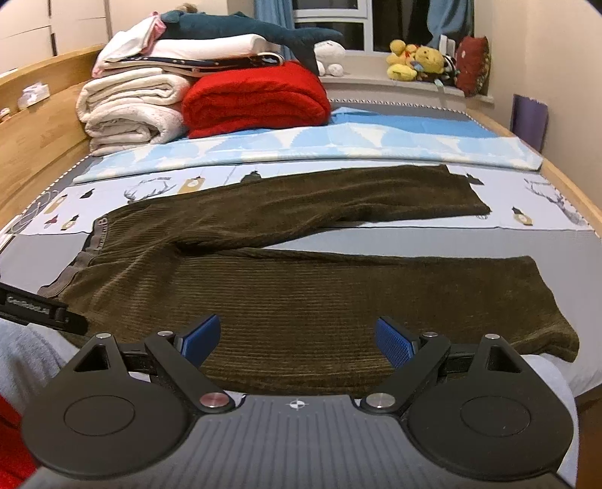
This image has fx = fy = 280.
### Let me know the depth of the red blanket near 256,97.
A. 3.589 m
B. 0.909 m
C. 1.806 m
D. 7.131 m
B. 0.909 m

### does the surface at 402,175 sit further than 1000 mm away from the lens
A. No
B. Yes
A. No

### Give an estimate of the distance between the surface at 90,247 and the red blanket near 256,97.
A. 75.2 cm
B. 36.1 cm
A. 75.2 cm

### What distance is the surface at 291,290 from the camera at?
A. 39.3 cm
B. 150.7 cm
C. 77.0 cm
A. 39.3 cm

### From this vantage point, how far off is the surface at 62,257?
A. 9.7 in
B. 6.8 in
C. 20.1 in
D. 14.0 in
C. 20.1 in

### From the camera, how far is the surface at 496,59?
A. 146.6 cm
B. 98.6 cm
B. 98.6 cm

